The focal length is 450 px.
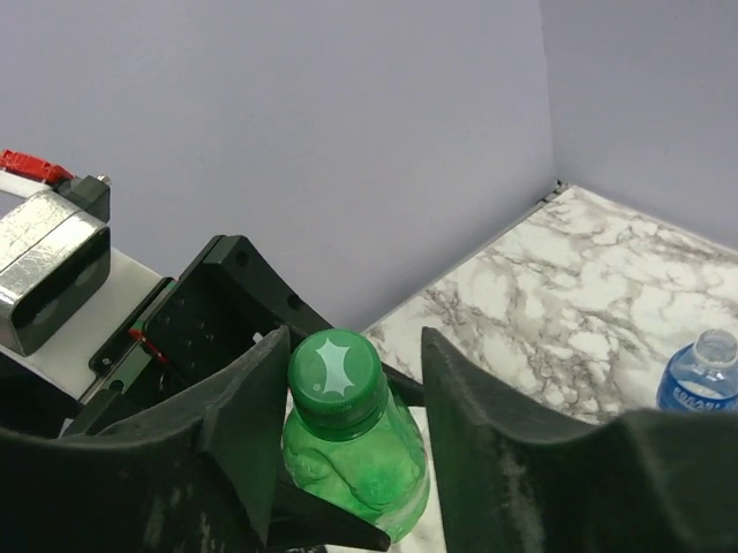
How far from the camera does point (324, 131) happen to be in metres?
0.611

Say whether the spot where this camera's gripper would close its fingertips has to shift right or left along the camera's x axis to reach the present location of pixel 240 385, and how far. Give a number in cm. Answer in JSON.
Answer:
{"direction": "left", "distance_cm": 2.2}

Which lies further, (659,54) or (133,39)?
(659,54)

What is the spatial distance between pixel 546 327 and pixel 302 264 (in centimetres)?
38.3

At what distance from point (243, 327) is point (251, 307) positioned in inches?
0.66

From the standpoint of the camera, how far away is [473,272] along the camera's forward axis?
0.805 metres

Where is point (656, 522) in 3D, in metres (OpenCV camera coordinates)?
(0.019, 0.016, 0.030)

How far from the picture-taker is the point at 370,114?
63.4 centimetres

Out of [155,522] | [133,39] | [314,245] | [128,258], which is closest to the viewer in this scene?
[155,522]

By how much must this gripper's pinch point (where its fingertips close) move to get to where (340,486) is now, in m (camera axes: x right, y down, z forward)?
(-0.006, 0.059, 0.021)

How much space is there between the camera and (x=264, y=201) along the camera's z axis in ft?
2.025

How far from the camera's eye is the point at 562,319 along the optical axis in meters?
0.681

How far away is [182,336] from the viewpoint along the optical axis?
189mm

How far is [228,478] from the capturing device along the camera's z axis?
0.286 feet

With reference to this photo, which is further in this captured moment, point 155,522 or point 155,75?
point 155,75

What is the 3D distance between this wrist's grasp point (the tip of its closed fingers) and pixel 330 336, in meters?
0.009

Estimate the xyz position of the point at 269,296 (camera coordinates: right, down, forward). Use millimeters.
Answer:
(-47, 8, 207)

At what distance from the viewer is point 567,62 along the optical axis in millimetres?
715

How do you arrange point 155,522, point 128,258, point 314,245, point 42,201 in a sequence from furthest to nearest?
1. point 314,245
2. point 128,258
3. point 42,201
4. point 155,522

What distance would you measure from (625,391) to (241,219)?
55.5 centimetres

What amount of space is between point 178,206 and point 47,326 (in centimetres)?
44.5

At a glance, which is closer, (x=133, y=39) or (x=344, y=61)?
(x=133, y=39)

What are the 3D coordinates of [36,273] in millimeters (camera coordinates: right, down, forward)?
(-98, -2, 130)

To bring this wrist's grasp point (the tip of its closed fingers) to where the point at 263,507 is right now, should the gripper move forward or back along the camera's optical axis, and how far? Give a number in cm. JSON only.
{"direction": "back", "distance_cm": 3.7}

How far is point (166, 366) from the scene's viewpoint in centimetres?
18.8

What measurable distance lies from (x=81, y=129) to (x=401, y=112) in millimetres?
405

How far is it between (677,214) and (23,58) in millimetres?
879
